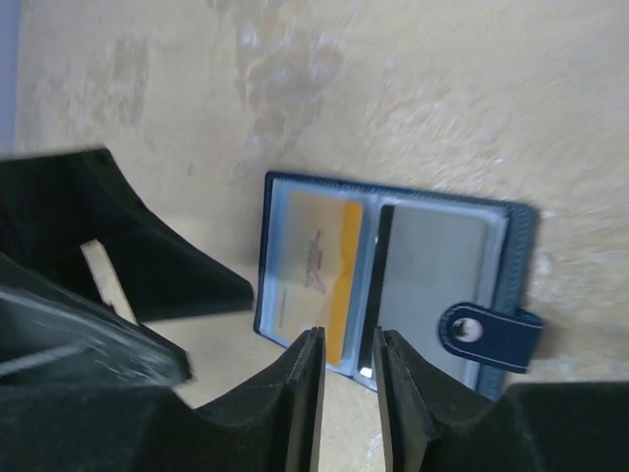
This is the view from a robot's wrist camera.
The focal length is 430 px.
1. What is the depth separation between the spot at pixel (x=7, y=169) and the spot at pixel (x=161, y=40), the farther of the two? [centimeters] No need to be exact. Answer in JSON.
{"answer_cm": 16}
2. 26 cm: is the spot at pixel (x=507, y=240) farther than that from the camera? Answer in JSON.
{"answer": false}
3. Tell me the distance from the viewpoint to the spot at pixel (x=547, y=138). [centimeters] No need to be exact. Answer in JSON.
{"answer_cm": 16}
4. Now find how far the spot at pixel (x=161, y=40) is from the spot at pixel (x=507, y=240). [centimeters] No need to be exact. Answer in JSON.
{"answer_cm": 33}
5. 20 cm — is the spot at pixel (x=202, y=115) closer than that to the camera? Answer in JSON.
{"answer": false}
6. Find the depth of the spot at pixel (x=26, y=43). [centimeters] No need to be exact. Answer in JSON.
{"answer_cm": 63}
7. Find the depth of the spot at pixel (x=237, y=49). [centimeters] No need to be exact. Answer in JSON.
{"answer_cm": 30}
